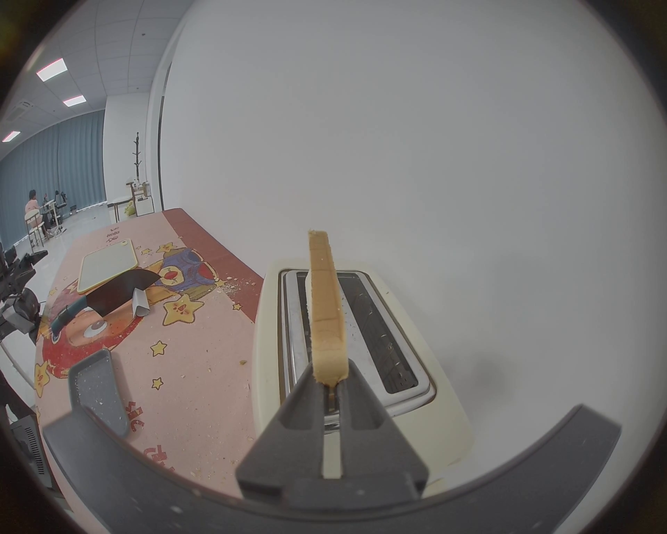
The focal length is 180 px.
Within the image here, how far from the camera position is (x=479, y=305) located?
16.2cm

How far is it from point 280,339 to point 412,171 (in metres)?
0.198

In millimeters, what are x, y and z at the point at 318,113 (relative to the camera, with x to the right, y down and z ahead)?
(-22, -213, 203)

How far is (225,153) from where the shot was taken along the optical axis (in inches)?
14.50

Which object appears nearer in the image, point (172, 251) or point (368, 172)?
point (368, 172)

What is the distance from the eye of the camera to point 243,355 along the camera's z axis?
0.242 m

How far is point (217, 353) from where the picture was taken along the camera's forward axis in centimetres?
23.4

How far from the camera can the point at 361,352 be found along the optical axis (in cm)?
11.4

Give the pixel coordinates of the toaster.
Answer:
(445, 423)

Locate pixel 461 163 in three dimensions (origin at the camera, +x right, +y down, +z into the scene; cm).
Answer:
(12.3, -9.9, 13.6)

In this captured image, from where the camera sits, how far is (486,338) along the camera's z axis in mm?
165

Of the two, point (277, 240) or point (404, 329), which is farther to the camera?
point (277, 240)

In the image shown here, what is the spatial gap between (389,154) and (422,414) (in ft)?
0.757

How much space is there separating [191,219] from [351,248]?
2.541 ft

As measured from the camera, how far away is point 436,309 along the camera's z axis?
0.644 ft

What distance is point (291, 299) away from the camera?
14.9 cm

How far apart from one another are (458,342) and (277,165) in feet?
1.246

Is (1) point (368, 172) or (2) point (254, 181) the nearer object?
(1) point (368, 172)
